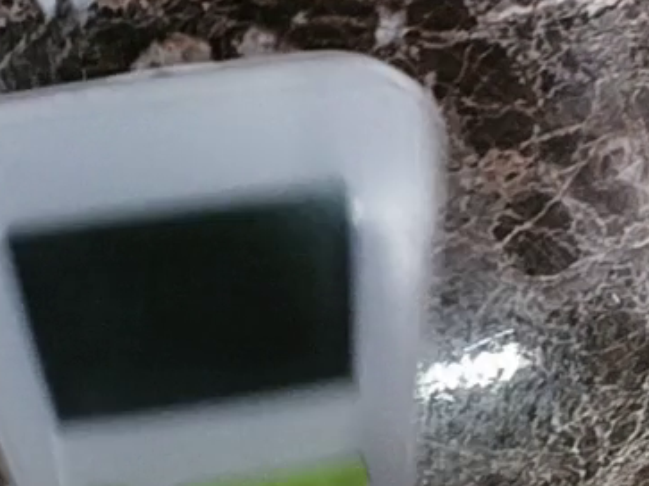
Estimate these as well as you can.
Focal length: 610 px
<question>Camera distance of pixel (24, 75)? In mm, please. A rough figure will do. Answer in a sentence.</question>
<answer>Pixel (24, 75) lies at roughly 82 millimeters from the camera.</answer>
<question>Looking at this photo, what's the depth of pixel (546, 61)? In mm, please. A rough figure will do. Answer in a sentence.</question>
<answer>The camera depth at pixel (546, 61) is 100 millimeters.</answer>
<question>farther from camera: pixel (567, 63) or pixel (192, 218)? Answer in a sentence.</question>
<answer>Of pixel (567, 63) and pixel (192, 218), the more remote from the camera is pixel (567, 63).</answer>
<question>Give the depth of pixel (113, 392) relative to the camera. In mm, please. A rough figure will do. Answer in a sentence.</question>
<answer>Pixel (113, 392) sits 74 millimeters from the camera.</answer>
